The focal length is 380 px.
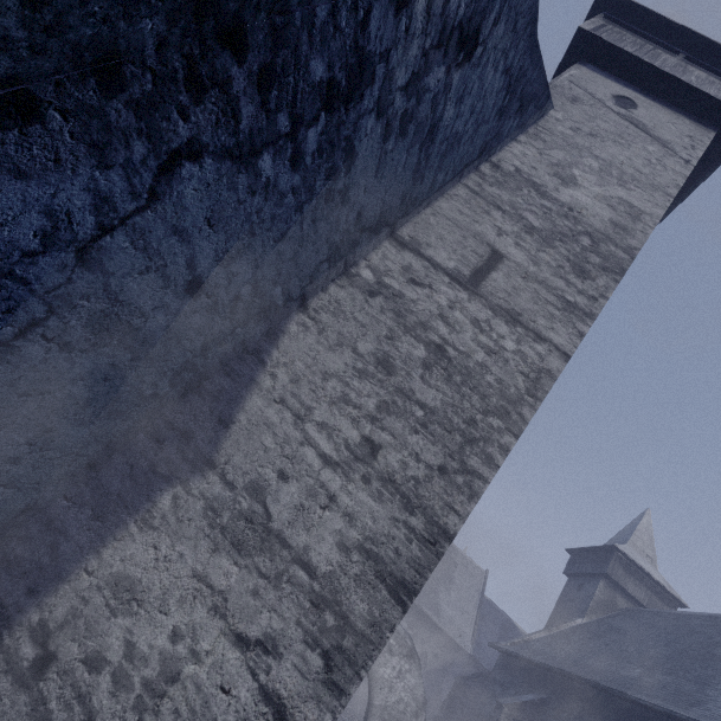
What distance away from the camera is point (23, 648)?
7.94ft

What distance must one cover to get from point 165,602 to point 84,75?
3.01 meters

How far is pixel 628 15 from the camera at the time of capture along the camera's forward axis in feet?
27.0

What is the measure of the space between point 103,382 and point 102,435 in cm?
55

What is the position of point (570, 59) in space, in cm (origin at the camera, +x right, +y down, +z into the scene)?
(452, -647, 819)

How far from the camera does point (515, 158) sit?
5.91m

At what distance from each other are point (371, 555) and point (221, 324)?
219 centimetres

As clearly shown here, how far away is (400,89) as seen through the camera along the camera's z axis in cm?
301

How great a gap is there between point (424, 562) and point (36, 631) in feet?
8.73

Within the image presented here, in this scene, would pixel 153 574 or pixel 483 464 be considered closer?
pixel 153 574

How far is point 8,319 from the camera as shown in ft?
5.90

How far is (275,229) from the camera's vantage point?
290 cm

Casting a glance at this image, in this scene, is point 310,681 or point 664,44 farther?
point 664,44

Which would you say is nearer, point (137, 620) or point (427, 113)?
point (137, 620)

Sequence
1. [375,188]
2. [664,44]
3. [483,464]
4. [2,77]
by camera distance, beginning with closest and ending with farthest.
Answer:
[2,77] → [483,464] → [375,188] → [664,44]

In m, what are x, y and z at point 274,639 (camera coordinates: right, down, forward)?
(-0.59, 1.93, 2.59)

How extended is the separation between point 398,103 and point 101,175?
238 centimetres

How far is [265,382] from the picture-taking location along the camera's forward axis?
11.6ft

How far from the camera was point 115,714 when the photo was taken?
2.32 metres

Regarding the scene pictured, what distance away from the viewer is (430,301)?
426cm

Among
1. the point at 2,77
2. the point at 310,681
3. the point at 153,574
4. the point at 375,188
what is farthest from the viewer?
the point at 375,188

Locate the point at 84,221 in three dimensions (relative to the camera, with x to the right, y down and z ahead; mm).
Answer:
(-1282, -643, 1786)

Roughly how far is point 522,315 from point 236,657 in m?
4.10
